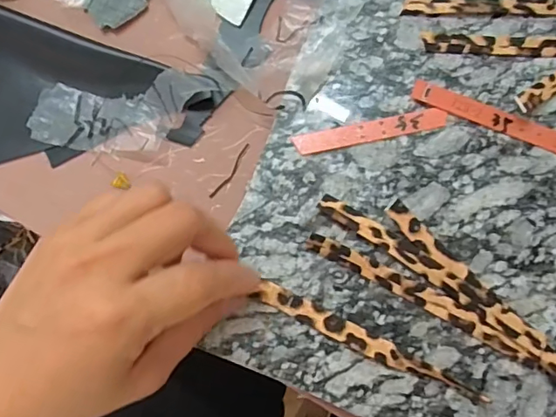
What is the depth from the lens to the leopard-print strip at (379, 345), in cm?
26.1
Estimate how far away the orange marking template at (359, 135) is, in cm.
28.3
